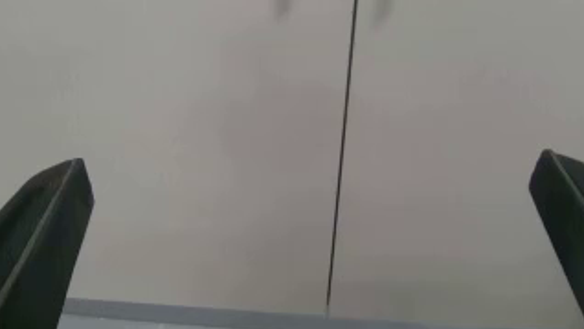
Query: Checking: how far is the spot at pixel <439, 261> from my camera right now? Roughly is fine.
Result: approx. 71 cm
Query: Using depth, how far is the spot at pixel <213, 142> from the spot at pixel <493, 111>? Roughly is fine.
Result: approx. 27 cm
Query: How far would I have to move to get from the spot at pixel <513, 226> to the spot at pixel <439, 261> in a straight line? Roughly is fine.
Result: approx. 9 cm
